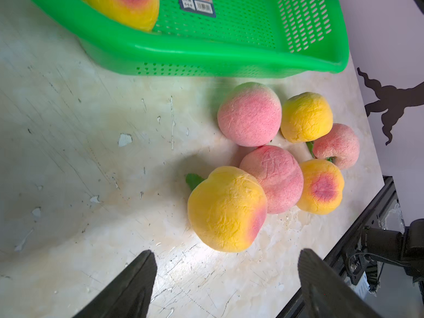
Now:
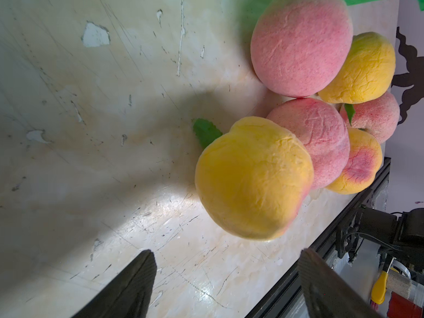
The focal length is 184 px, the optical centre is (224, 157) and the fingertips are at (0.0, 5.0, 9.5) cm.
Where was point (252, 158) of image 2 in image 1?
[216, 192]
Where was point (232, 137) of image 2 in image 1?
[206, 182]
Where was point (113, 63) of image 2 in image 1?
[134, 151]
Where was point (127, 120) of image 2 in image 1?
[143, 182]
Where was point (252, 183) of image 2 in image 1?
[216, 208]
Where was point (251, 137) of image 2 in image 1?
[217, 180]
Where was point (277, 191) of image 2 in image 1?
[232, 211]
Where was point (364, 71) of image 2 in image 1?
[306, 118]
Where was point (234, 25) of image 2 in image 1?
[207, 110]
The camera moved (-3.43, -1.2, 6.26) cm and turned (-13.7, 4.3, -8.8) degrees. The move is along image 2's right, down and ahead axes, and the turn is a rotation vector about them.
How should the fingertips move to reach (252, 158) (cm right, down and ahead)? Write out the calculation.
Match in image 1: (216, 192)
Lens distortion: small
Without the rotation = (216, 192) rotated by (13.7, -4.3, 8.8) degrees = (200, 145)
Parallax in x = 200 - 252 = -52 px
Pixels from centre = 200 - 224 = -24 px
Depth = (focal length · move right - pixels from centre · move ahead) / parallax = (184 · (-3.43) - (-24) · 6.26) / (-52) = (-631.12 - (-150.24)) / (-52) = -480.88 / (-52) = 9.2 cm
Right of the camera = (x - centre x) · depth / focal length = (252 - 224) · 9.2 / 184 = 1.4 cm
Down from the camera = (y - centre y) · depth / focal length = (158 - 157) · 9.2 / 184 = 0.0 cm
From the fingertips = (right, down, depth) - fingertips = (1.4, 0.0, 9.2) - (0.0, 5.0, 9.5) = (1.4, -5.0, -0.3) cm
Would the fingertips close on that exact spot? no
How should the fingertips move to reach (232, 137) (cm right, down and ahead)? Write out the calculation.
Match in image 1: (206, 182)
Lens distortion: small
Without the rotation = (206, 182) rotated by (13.7, -4.3, 8.8) degrees = (192, 134)
Parallax in x = 192 - 232 = -40 px
Pixels from centre = 192 - 224 = -32 px
Depth = (focal length · move right - pixels from centre · move ahead) / parallax = (184 · (-3.43) - (-32) · 6.26) / (-40) = (-631.12 - (-200.32)) / (-40) = -430.8 / (-40) = 10.8 cm
Right of the camera = (x - centre x) · depth / focal length = (232 - 224) · 10.8 / 184 = 0.5 cm
Down from the camera = (y - centre y) · depth / focal length = (137 - 157) · 10.8 / 184 = -1.2 cm
From the fingertips = (right, down, depth) - fingertips = (0.5, -1.2, 10.8) - (0.0, 5.0, 9.5) = (0.5, -6.2, 1.3) cm
Would the fingertips close on that exact spot? no
